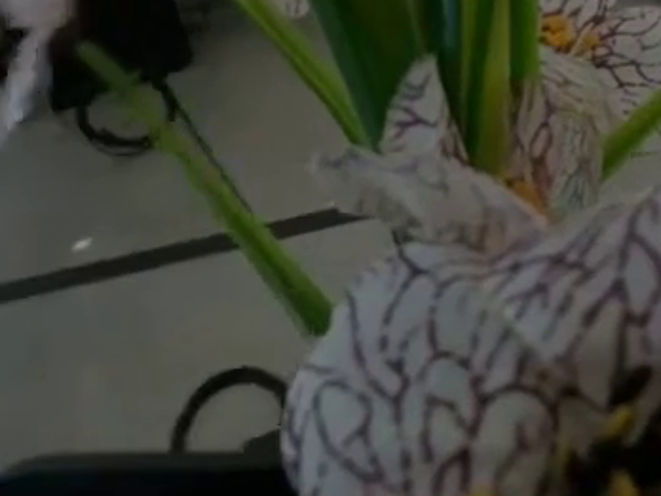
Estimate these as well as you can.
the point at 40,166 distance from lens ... 2.10 meters
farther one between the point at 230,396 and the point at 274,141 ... the point at 274,141
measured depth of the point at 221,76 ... 2.29 meters
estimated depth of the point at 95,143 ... 2.13 meters
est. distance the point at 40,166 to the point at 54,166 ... 0.05 meters
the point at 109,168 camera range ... 2.05 meters
